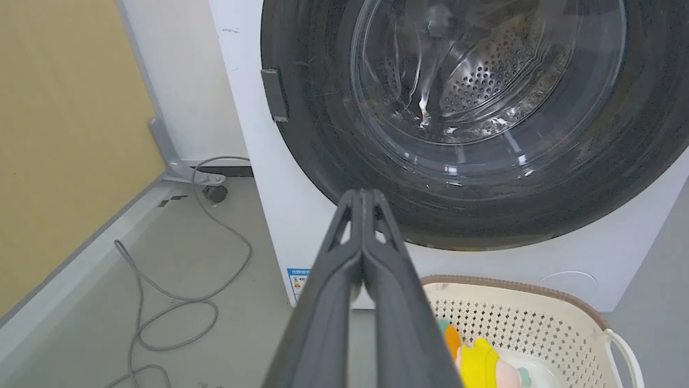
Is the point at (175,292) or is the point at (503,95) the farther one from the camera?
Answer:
The point at (175,292).
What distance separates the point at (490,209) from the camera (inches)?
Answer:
I'd estimate 17.8 in.
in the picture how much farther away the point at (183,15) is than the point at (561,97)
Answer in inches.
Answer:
I'd say 19.7 in.
